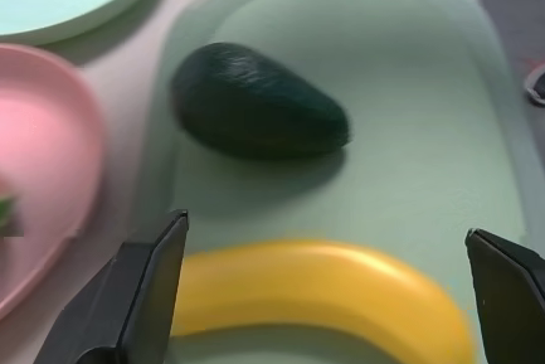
Question: Which way, left or right, should the view swing so the shot moves off the banana @ (351, 290) and onto the avocado @ (239, 101)?
Answer: Left.

Question: If someone said the avocado @ (239, 101) is to the right of the banana @ (351, 290) in this photo, would they be right?
Answer: No.

Question: If the photo is cropped starting at the lower edge, would the banana @ (351, 290) be removed before the avocado @ (239, 101)?
Answer: Yes.

